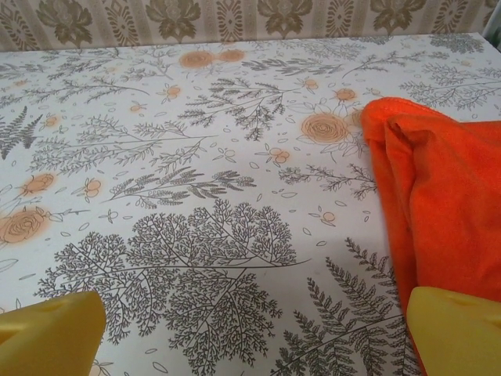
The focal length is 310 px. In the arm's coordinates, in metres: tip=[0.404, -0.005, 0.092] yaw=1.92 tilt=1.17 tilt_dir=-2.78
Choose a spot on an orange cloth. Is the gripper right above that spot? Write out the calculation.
Orange cloth: pixel (437, 164)
Spot straight below the gripper: (262, 363)
Error right in the picture ~ 0.100 m
Error up in the picture ~ 0.083 m
Picture right, in the arm's axes = (cos(yaw), sin(yaw)) = (cos(1.92), sin(1.92)) = (-0.342, 0.940)
Picture up, in the arm's axes = (-sin(yaw), cos(yaw)) = (-0.940, -0.342)
Move = error right * picture right + error up * picture up = 0.100 * (-0.342, 0.940) + 0.083 * (-0.940, -0.342) = (-0.112, 0.066) m
Goal = tip + move = (0.404, -0.005) + (-0.112, 0.066) = (0.292, 0.061) m
Length of the move = sqrt((-0.112)**2 + 0.066**2) = 0.130 m
Lined up (within 0.02 m)? 0.130 >= 0.02, so no
